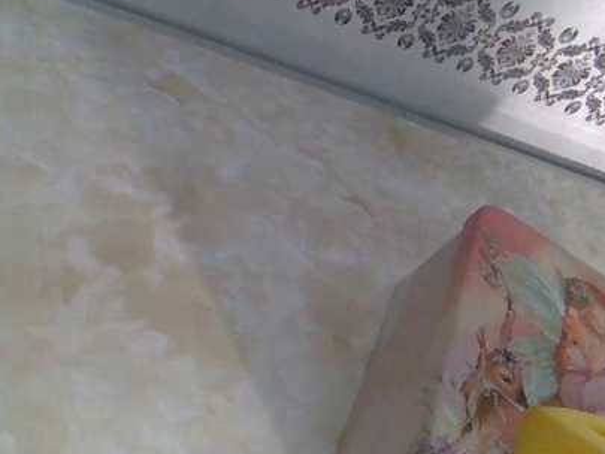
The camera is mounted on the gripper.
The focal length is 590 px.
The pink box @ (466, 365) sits 0.192 m from the gripper's fingertips.
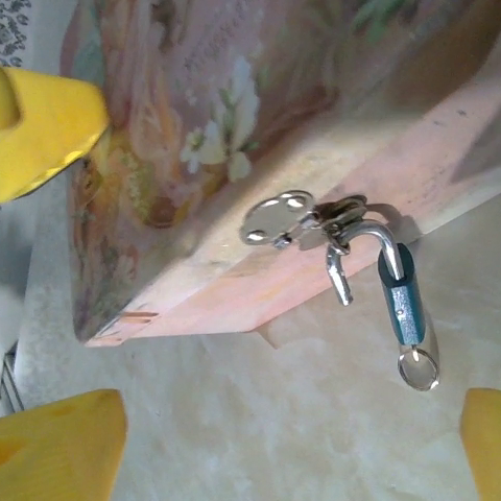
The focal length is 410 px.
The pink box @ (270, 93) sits 0.072 m from the gripper's fingertips.
